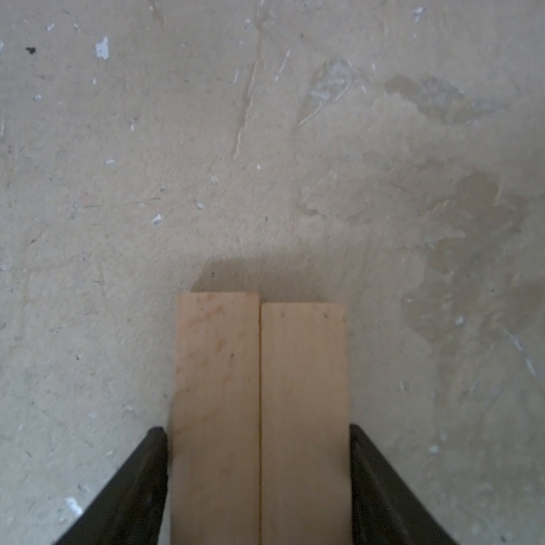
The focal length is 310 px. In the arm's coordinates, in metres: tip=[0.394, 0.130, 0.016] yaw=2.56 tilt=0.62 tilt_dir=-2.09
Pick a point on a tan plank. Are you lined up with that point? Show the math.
Tan plank: at (215, 405)
Going straight down, the gripper lands at: (249, 445)
Offset right in the image ≈ -0.009 m
Offset up in the image ≈ 0.013 m
Image right, in the arm's axes = (cos(yaw), sin(yaw)) = (cos(2.56), sin(2.56)) = (-0.836, 0.549)
Image up, in the arm's axes = (-sin(yaw), cos(yaw)) = (-0.549, -0.836)
Move = offset right × image right + offset up × image up = -0.009 × (-0.836, 0.549) + 0.013 × (-0.549, -0.836) = (0.000, -0.016) m
Target = tip + move = (0.394, 0.130) + (0.000, -0.016) = (0.394, 0.114) m
Length of the move = √(0.000² + (-0.016)²) = 0.016 m
Lined up (within 0.02 m)? 0.016 < 0.02, so yes
